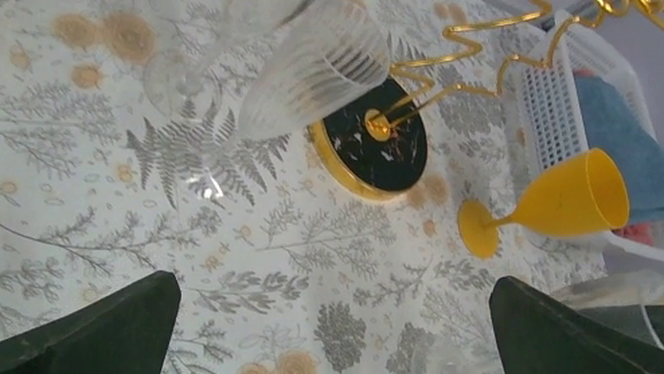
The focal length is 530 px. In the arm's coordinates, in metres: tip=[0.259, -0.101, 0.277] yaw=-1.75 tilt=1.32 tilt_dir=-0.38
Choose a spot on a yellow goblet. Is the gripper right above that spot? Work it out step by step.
Yellow goblet: at (577, 197)
Where the gripper would land: (84, 360)
Gap right in the image ≈ 0.387 m
Gap up in the image ≈ 0.166 m
Image right, in the arm's axes = (cos(yaw), sin(yaw)) = (cos(-1.75), sin(-1.75)) = (-0.178, -0.984)
Image up, in the arm's axes = (-sin(yaw), cos(yaw)) = (0.984, -0.178)
Move = gap right * image right + gap up * image up = 0.387 * (-0.178, -0.984) + 0.166 * (0.984, -0.178) = (0.094, -0.410) m
Goal = tip + move = (0.259, -0.101) + (0.094, -0.410) = (0.353, -0.511) m
Length of the move = sqrt(0.094^2 + (-0.410)^2) = 0.421 m
Lined up (within 0.02 m)? 0.421 >= 0.02, so no
